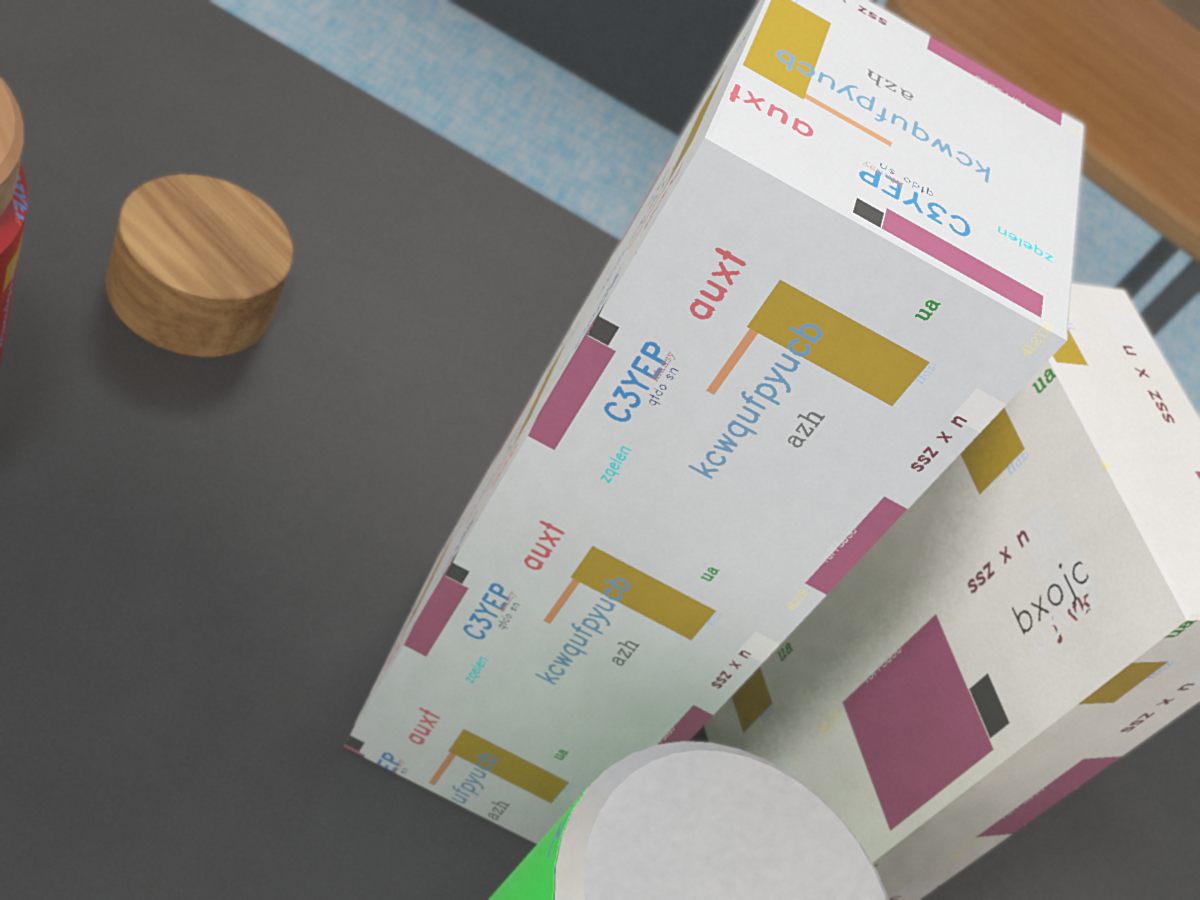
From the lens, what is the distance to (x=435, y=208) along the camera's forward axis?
53.7 cm

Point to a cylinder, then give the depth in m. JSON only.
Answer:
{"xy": [197, 265], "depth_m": 0.437}

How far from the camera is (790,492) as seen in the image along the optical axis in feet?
0.937

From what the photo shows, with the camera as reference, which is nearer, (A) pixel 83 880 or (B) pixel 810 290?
(B) pixel 810 290

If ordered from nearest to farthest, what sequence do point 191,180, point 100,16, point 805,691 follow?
point 805,691 → point 191,180 → point 100,16

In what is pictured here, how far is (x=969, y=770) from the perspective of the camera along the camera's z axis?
1.112 feet

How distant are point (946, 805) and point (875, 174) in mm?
164

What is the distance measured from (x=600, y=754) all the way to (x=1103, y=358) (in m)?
0.150

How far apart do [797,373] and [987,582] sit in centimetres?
9.8

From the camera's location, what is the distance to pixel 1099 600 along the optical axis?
12.08 inches

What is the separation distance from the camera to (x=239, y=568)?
412 millimetres

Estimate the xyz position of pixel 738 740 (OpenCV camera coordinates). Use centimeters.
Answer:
(4.0, 8.3, 42.5)

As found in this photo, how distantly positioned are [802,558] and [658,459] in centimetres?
3.6

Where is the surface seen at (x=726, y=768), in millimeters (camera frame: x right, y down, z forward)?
(25, 64, 298)

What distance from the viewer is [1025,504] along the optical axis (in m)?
0.327

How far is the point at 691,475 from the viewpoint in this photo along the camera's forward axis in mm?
290

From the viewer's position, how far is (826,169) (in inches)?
9.71

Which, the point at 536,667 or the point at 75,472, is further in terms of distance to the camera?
the point at 75,472
